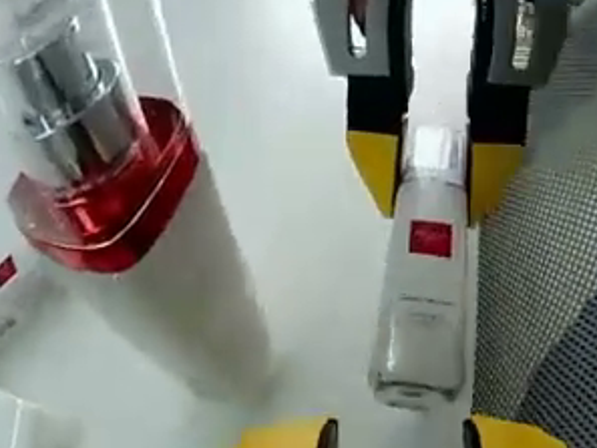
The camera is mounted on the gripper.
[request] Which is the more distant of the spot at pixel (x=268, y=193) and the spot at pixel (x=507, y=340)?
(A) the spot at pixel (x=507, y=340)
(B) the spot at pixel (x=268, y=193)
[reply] B
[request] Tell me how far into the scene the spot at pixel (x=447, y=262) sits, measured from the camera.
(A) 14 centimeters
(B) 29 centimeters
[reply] A
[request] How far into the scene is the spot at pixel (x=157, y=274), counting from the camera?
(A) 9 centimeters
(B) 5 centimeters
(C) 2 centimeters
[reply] A
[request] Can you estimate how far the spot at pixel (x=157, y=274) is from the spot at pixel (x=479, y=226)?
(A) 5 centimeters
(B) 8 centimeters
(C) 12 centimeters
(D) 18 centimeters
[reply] D
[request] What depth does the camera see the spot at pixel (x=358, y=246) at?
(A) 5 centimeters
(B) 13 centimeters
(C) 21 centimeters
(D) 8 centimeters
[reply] C
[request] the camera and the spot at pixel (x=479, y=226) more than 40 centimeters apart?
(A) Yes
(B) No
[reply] B
